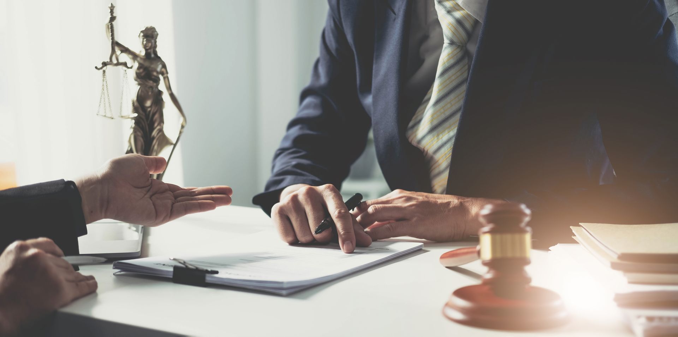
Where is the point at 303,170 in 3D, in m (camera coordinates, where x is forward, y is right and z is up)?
(1.30, -0.09, 0.00)

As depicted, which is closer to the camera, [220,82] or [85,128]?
[85,128]

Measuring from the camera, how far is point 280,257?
0.77 metres

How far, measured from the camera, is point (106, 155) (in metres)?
1.99

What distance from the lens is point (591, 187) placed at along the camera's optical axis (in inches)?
38.5

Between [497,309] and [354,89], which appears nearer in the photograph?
[497,309]

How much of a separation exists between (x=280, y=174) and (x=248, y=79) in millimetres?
1860

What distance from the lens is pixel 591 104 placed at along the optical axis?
113 cm

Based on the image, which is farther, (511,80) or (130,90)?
(130,90)

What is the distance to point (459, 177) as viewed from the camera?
3.80 ft

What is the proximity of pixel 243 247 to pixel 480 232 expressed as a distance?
493mm

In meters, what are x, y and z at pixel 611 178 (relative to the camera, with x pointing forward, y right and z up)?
(1.17, 0.64, -0.02)

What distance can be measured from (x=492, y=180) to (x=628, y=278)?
2.17ft

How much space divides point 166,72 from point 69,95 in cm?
78

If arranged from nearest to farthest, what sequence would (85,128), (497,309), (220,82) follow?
(497,309), (85,128), (220,82)

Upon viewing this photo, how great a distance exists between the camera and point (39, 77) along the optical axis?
1722 mm

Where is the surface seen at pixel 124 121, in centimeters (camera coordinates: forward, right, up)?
(204, -88, 19)

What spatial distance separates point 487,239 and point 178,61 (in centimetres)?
224

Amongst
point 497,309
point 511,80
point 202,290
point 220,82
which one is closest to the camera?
point 497,309

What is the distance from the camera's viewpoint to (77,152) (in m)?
1.88

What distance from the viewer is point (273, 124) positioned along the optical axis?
3.10 metres

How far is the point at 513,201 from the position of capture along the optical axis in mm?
951

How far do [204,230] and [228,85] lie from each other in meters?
1.82
